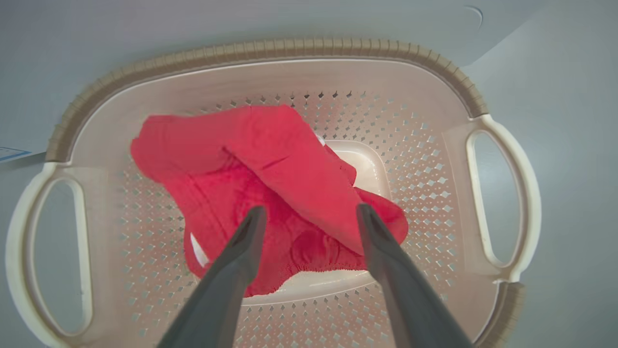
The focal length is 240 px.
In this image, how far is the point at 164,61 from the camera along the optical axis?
160 mm

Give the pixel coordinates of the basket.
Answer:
(270,48)

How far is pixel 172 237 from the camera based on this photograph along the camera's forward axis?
0.232 m

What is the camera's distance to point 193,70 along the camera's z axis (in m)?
0.174

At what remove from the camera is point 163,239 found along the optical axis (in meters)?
0.225

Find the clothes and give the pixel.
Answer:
[270, 160]

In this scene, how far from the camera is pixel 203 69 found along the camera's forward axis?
0.566ft

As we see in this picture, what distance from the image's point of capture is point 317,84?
0.195 m
